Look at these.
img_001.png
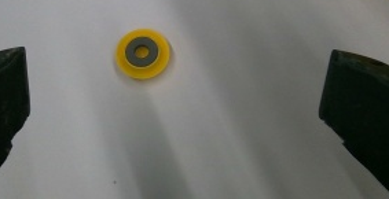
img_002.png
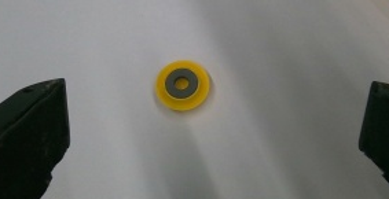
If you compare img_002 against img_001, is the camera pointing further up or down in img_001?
Down.
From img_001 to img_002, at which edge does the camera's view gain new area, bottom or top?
Top.
